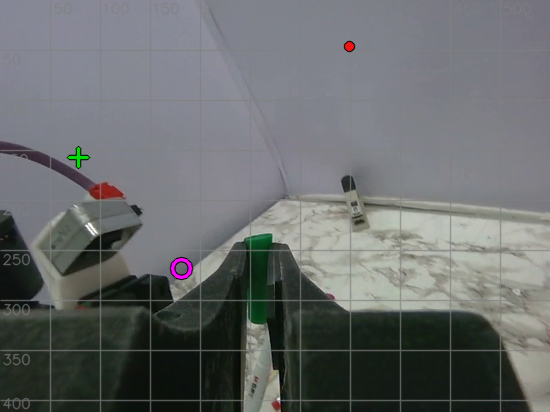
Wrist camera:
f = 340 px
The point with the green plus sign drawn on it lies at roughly 0.635 m from the camera.
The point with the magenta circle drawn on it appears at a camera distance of 0.786 m.
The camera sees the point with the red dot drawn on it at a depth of 0.585 m.
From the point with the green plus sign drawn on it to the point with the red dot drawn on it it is 0.537 m.
